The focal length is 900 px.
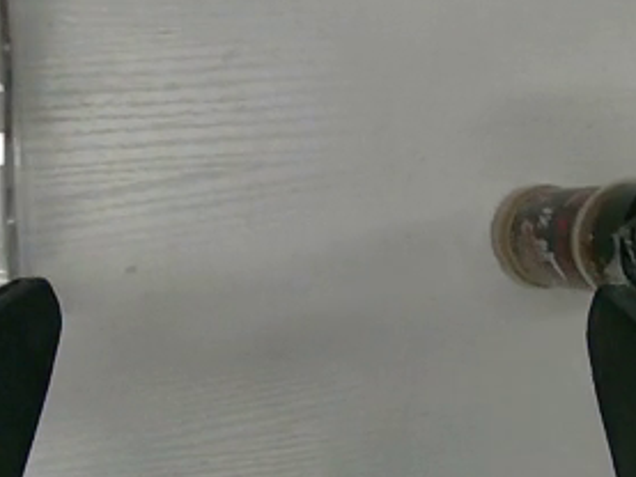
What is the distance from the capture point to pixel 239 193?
1.080 ft

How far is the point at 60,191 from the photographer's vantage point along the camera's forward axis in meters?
0.32

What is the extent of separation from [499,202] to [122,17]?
15.7 cm

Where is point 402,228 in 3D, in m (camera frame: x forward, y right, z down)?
(0.340, 0.032, -0.004)

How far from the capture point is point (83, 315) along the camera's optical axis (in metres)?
0.32

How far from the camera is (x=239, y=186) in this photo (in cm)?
32.9

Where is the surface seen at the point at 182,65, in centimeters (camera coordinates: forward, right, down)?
(32.4, -4.9, -6.3)

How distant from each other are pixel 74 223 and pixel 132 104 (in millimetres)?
47

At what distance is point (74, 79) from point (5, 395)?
20.5 cm

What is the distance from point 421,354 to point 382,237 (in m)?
0.05

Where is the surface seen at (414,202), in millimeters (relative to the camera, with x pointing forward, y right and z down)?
(341, 37, -14)

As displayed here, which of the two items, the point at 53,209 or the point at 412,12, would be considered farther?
the point at 412,12

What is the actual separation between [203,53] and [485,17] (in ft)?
0.36

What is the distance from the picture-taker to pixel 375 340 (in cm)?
33.9

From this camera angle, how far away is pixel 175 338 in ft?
1.07

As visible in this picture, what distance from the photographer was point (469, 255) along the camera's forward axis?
345 mm

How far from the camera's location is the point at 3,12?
0.31 m

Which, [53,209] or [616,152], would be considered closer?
[53,209]

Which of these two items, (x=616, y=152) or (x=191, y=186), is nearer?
(x=191, y=186)

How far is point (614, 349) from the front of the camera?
134 mm

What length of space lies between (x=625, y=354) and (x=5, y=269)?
241 mm
